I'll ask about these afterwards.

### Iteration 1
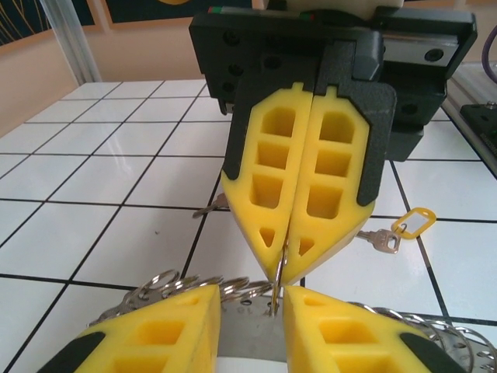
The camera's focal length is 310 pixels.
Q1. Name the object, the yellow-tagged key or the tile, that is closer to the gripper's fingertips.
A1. yellow-tagged key


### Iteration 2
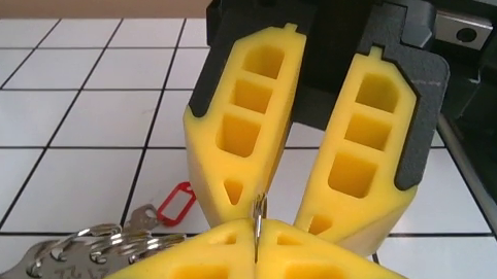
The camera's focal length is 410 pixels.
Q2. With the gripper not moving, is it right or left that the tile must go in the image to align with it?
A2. left

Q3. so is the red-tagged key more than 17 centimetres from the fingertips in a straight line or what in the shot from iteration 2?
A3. yes

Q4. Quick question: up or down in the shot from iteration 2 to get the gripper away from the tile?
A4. up

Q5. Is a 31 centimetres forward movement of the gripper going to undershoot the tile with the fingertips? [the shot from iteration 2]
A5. no

